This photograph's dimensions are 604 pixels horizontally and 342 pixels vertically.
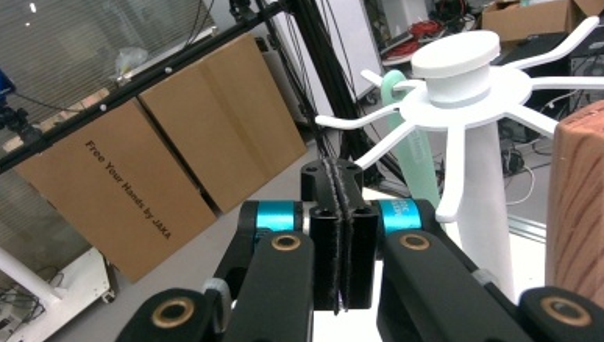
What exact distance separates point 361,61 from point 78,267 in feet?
8.134

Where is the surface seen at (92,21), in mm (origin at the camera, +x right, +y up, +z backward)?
(-1506, 1079, -2393)

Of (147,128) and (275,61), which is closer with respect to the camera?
(147,128)

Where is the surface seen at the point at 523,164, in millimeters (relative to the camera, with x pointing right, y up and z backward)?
(964, 27, -1492)

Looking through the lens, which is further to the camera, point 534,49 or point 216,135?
point 216,135

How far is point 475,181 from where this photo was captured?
0.123 meters

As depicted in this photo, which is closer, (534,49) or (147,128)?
(534,49)

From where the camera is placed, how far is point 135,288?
6.452 ft

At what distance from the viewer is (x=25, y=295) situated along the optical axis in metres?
2.063

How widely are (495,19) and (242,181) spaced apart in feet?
6.524

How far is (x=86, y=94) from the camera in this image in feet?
8.085

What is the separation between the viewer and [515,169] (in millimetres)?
1478

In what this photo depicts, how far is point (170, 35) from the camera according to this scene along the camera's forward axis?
8.845ft

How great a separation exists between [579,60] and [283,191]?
156.2cm

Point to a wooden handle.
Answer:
(587, 199)

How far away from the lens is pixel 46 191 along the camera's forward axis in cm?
162.0

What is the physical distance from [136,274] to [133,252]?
0.461 ft

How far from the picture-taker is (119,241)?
1.875 meters
